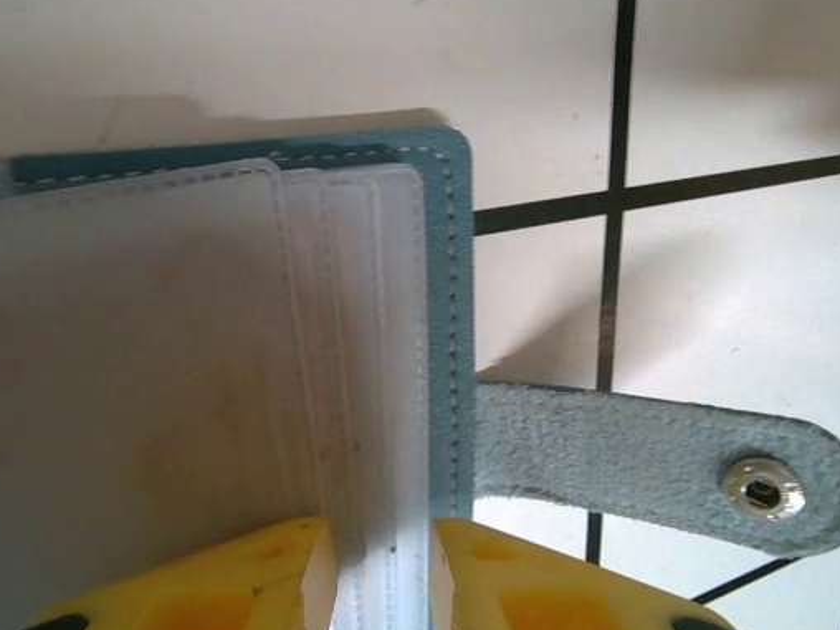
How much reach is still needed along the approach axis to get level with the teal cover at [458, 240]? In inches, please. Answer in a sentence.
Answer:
Along the gripper's pointing direction, the teal cover at [458, 240] lies ahead of the fingertips by 0.8 inches.
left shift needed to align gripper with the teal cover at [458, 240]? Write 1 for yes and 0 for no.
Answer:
0
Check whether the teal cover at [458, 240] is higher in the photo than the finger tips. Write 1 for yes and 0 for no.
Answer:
1.
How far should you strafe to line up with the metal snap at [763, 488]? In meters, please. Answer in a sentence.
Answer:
Seen from the wrist camera, the metal snap at [763, 488] is offset from the fingertips by 0.056 meters right.
